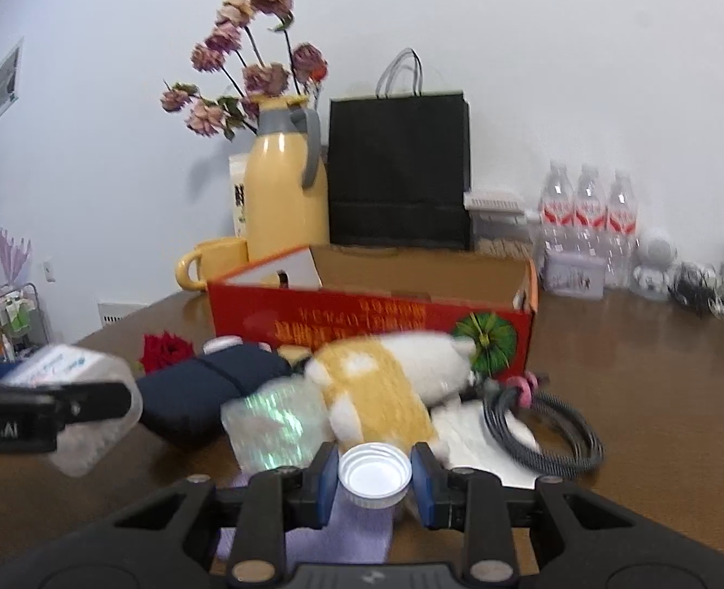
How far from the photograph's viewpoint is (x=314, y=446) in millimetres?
192

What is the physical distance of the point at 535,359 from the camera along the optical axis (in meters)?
0.38

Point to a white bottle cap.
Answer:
(374,473)

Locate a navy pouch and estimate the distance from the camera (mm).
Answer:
(211, 389), 260 mm

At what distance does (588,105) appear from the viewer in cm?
62.4

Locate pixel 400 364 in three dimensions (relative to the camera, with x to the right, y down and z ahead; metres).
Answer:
(0.024, 0.044, 0.252)

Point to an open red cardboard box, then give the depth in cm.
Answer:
[369,323], 35.5 cm

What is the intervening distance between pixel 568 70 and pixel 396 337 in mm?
685

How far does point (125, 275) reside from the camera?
1156mm

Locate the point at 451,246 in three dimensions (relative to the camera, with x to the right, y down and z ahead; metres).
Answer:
(0.151, -0.084, 0.677)

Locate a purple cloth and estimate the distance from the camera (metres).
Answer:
[358,536], 0.175 metres

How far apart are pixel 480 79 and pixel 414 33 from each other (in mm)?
167

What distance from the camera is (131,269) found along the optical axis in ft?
3.73

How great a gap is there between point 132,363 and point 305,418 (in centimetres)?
30.0

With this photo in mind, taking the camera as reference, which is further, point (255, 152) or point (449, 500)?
point (255, 152)

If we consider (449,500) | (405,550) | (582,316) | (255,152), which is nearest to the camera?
(449,500)

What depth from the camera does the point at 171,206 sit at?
101.6cm

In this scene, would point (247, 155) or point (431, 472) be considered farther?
point (247, 155)

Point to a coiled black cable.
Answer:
[543, 427]

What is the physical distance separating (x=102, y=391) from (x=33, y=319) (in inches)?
75.51

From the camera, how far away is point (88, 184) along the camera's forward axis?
112.4 centimetres

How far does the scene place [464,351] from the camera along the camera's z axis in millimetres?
271
